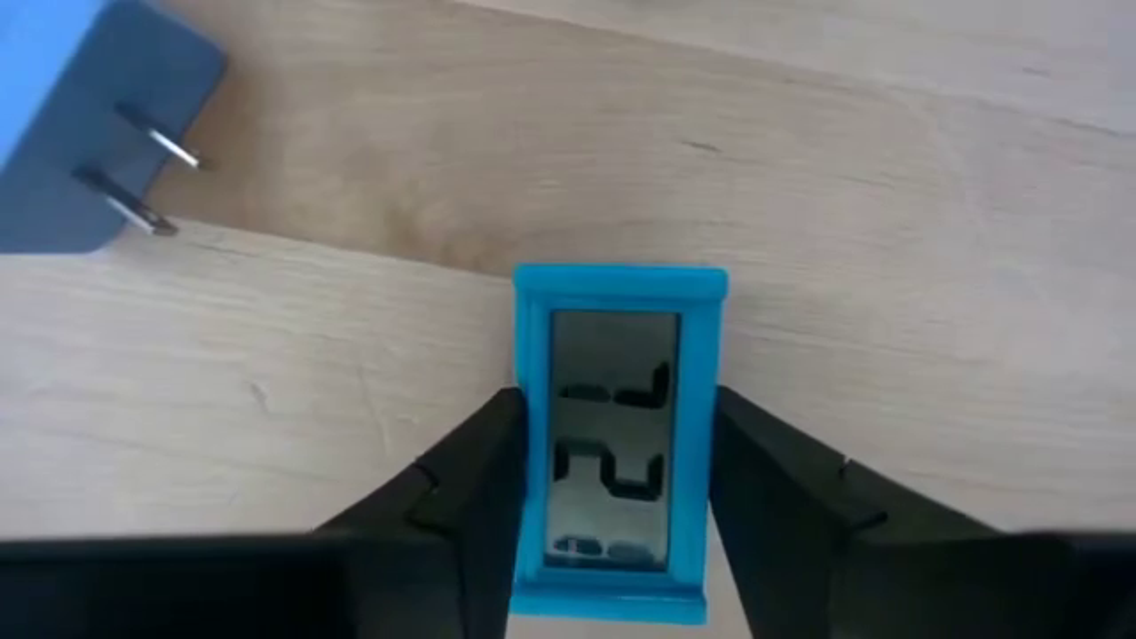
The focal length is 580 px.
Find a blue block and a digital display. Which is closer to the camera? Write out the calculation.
Blue block: at (100, 55), depth ≈ 8.1 cm
Digital display: at (613, 387), depth ≈ 10.3 cm
Depths: 8.1 < 10.3
Closer: blue block
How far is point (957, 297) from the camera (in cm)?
10.9
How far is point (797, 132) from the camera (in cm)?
10.5
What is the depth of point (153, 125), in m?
0.097
